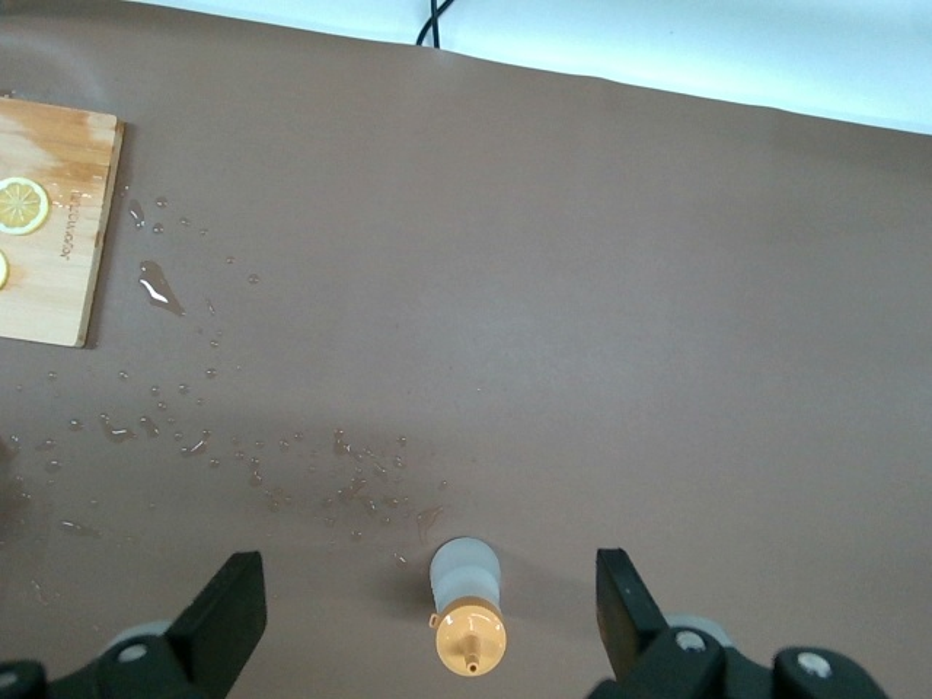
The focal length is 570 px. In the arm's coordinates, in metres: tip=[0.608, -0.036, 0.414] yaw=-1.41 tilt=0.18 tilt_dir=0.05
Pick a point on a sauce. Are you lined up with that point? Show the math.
Sauce: at (469, 597)
Where the gripper would land: (448, 434)
Gap right in the picture ≈ 0.017 m
Gap up in the picture ≈ -0.112 m
Picture right, in the arm's axes = (cos(yaw), sin(yaw)) = (cos(-1.41), sin(-1.41)) = (0.160, -0.987)
Picture up, in the arm's axes = (-sin(yaw), cos(yaw)) = (0.987, 0.160)
Move = gap right * picture right + gap up * picture up = 0.017 * (0.160, -0.987) + (-0.112) * (0.987, 0.160) = (-0.108, -0.035) m
Goal = tip + move = (0.608, -0.036) + (-0.108, -0.035) = (0.500, -0.071) m
Length of the move = sqrt((-0.108)^2 + (-0.035)^2) = 0.114 m
Lined up (within 0.02 m)? 0.114 >= 0.02, so no
